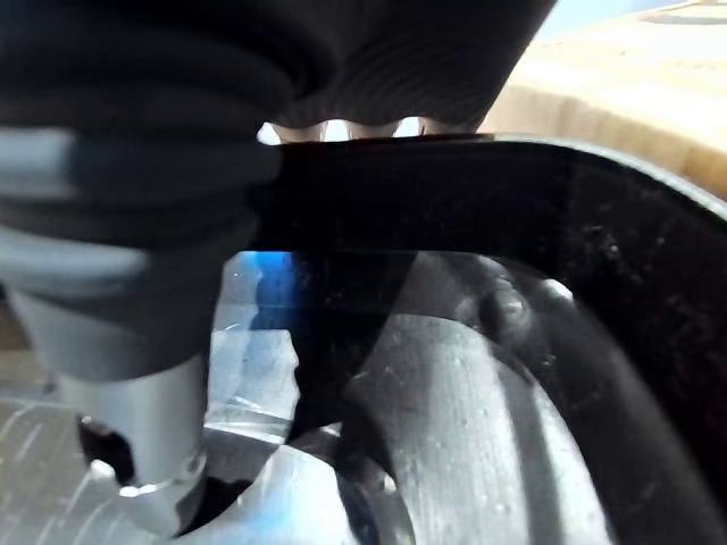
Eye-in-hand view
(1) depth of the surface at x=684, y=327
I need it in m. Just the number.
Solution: 0.089
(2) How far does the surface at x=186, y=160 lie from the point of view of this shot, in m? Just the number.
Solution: 0.048
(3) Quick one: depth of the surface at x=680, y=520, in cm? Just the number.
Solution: 8.3
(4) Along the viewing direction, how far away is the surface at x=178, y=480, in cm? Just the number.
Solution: 7.8
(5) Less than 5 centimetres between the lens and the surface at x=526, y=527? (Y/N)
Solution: N
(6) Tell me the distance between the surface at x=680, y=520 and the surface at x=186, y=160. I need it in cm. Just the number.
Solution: 12.9
